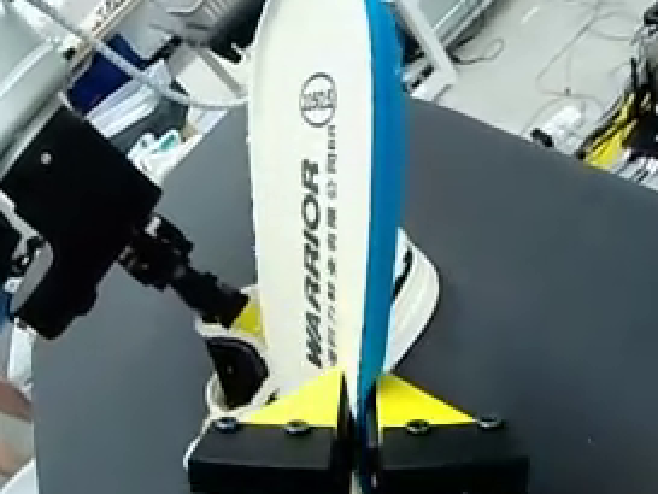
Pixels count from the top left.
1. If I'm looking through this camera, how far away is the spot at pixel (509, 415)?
30cm
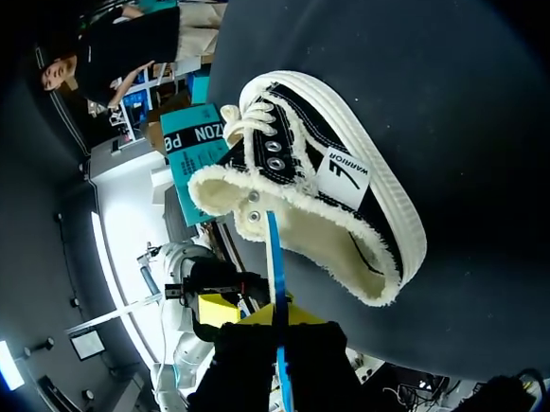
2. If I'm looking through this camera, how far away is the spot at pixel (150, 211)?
238cm
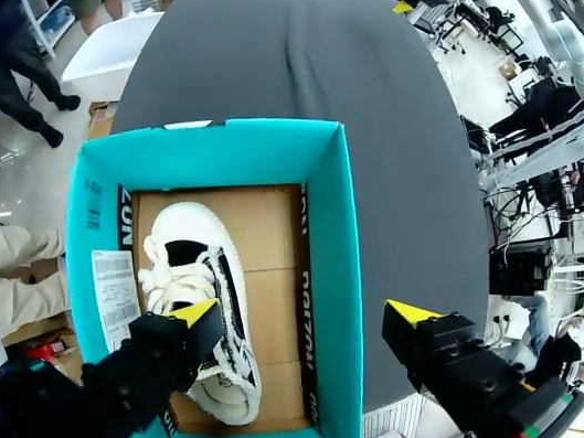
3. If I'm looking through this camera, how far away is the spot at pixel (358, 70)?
37cm
